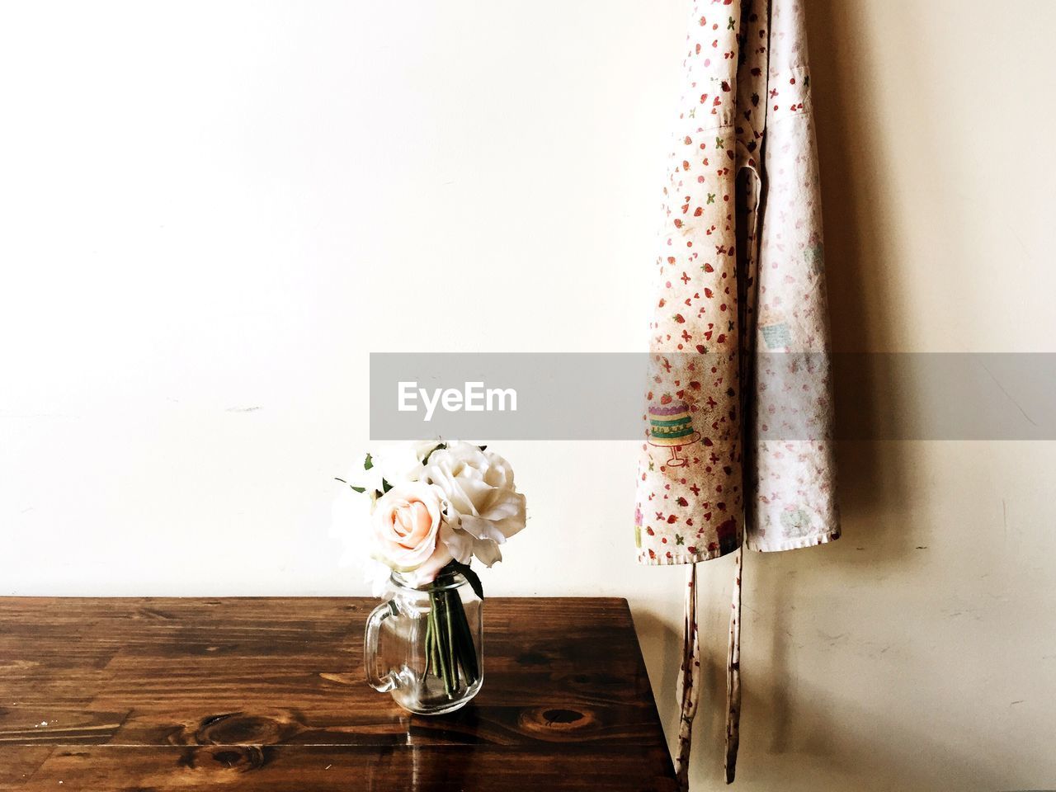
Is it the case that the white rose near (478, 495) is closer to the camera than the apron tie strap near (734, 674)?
yes

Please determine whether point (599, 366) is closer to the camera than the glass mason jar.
no

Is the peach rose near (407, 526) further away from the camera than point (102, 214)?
no

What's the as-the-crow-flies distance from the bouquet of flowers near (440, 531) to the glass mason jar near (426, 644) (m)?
about 0.132m

